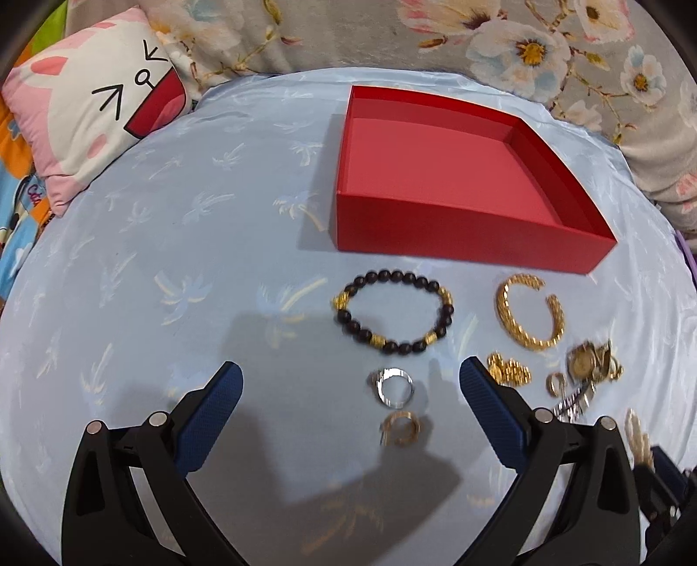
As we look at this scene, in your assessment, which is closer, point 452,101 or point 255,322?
point 255,322

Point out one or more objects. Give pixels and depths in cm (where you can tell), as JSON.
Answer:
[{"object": "gold ring", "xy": [400, 429]}, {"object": "silver ring", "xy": [393, 387]}, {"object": "cartoon pillow", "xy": [91, 117]}, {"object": "empty red box", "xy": [436, 175], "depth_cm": 23.9}, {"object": "gold cuff bangle", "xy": [528, 312]}, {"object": "dark bead bracelet", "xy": [393, 314]}]

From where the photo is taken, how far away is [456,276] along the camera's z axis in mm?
174

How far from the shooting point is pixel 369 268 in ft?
0.575

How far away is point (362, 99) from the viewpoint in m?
0.284

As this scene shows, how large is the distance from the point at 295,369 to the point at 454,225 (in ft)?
0.408

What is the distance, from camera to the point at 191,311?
0.495 feet

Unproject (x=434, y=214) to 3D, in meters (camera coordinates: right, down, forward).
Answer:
(0.050, -0.039, 0.147)

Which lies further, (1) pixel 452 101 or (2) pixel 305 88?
(2) pixel 305 88

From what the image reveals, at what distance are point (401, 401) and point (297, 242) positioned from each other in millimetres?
124

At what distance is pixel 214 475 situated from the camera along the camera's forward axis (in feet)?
0.326

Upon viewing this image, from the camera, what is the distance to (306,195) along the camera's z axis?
0.705ft

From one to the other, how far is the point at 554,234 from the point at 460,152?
0.175 metres

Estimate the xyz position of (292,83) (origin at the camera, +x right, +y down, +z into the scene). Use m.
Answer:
(-0.094, -0.334, 0.353)

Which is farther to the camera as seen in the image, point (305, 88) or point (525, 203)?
point (305, 88)

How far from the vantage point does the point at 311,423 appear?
12.1 cm

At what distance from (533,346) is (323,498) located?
0.508 ft

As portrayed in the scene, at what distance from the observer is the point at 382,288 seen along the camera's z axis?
0.167 metres
